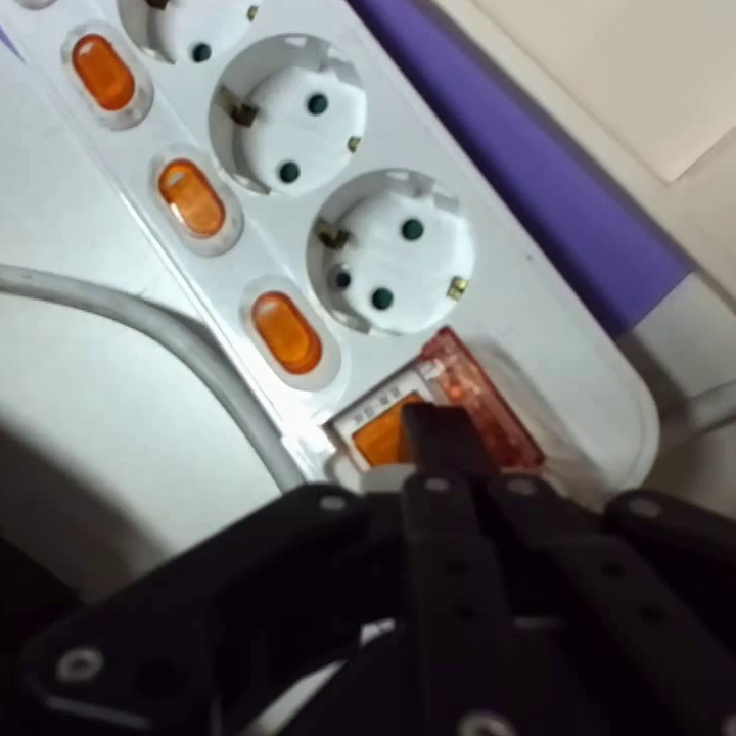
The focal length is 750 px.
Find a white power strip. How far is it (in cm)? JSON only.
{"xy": [342, 241], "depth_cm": 19.3}
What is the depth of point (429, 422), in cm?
15.7
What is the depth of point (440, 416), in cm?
15.9
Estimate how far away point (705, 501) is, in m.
0.197
